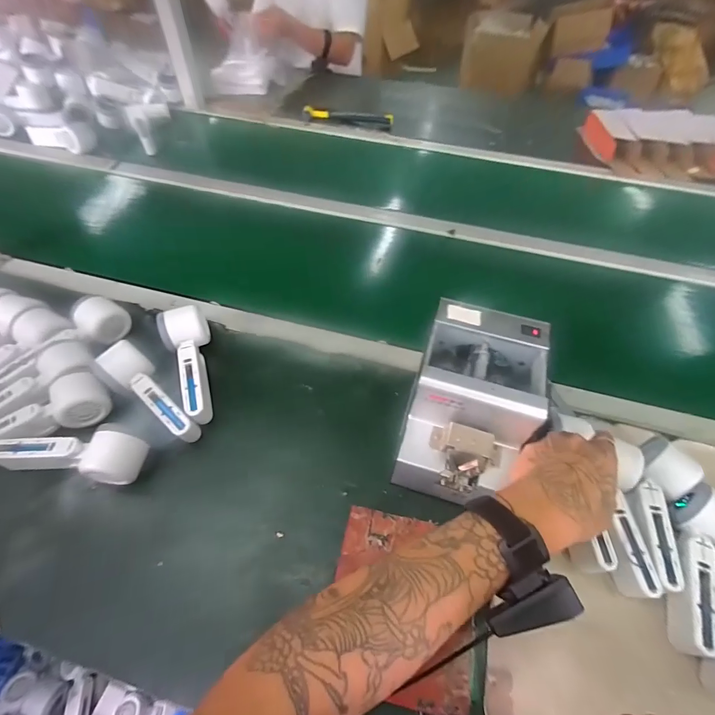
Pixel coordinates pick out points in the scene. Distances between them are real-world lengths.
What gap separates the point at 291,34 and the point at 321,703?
1.548 metres

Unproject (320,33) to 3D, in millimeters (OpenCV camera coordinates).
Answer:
(-118, -1039, 1209)

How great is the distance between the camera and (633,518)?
15.48 inches

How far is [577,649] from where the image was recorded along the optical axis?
14.25 inches

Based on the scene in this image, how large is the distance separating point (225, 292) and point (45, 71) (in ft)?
2.367

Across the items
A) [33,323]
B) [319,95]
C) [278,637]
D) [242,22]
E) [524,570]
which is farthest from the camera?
[319,95]

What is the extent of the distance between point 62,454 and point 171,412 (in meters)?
0.115

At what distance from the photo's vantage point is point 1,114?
2.921 ft

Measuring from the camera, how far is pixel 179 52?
927 mm

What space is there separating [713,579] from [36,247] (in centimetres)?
146.5

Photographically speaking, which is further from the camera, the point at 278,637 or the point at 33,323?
the point at 33,323

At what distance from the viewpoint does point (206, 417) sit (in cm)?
49.0

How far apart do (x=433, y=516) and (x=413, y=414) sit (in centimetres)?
11.8

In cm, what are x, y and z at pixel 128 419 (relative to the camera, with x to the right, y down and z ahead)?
(-28.5, 7.7, 46.8)

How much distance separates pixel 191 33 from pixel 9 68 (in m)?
0.493

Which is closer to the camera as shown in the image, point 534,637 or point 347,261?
point 534,637

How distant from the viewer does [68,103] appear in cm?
90.9

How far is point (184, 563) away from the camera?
0.472 m

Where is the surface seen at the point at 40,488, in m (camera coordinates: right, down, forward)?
(-0.378, 0.156, 0.448)

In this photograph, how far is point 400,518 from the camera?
1.288 ft

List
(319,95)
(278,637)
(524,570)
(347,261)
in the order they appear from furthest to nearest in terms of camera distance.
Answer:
1. (347,261)
2. (319,95)
3. (524,570)
4. (278,637)

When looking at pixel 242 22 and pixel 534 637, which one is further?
pixel 242 22

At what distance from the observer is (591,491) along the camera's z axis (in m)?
0.318
